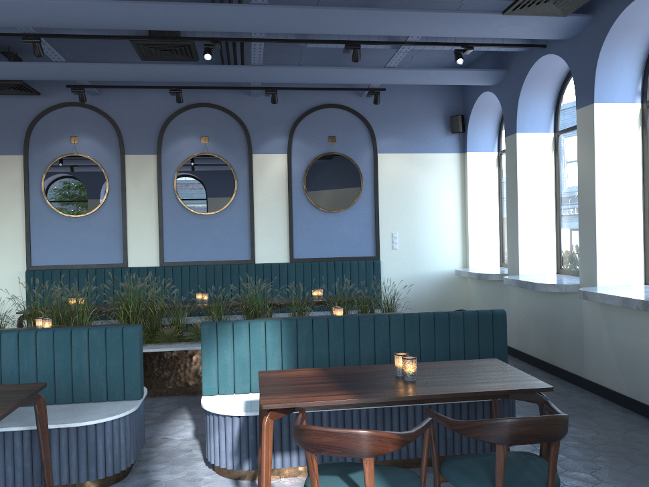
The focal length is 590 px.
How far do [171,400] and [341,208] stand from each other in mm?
3841

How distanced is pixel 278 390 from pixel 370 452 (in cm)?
83

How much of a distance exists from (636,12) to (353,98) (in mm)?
4145

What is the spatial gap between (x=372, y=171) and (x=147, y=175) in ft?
10.2

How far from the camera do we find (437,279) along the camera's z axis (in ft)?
28.4

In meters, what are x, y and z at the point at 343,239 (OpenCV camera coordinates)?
(0.28, -0.06, 8.49)

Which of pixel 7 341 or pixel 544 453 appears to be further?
pixel 7 341

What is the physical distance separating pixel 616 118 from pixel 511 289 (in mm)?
2517

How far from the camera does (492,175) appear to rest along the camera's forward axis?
8.64m

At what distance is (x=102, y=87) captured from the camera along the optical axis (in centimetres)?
752

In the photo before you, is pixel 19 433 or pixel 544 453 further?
pixel 19 433

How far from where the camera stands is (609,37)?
5207mm

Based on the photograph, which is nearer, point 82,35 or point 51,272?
point 82,35

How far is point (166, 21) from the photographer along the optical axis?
509cm

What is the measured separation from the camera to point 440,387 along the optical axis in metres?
2.98

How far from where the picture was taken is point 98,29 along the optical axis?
596 cm

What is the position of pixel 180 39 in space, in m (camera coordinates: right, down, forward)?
(-1.40, -1.97, 5.76)

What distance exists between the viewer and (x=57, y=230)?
7.99m

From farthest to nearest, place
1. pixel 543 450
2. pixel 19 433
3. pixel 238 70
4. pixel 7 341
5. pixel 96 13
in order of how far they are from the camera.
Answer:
pixel 238 70, pixel 96 13, pixel 7 341, pixel 19 433, pixel 543 450

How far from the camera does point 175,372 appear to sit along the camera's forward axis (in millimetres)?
5781

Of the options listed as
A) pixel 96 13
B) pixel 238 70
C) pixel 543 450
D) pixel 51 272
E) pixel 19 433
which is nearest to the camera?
pixel 543 450

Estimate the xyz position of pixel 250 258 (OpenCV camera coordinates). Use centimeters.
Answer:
(-104, 21, 832)

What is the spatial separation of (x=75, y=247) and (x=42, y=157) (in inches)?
49.9
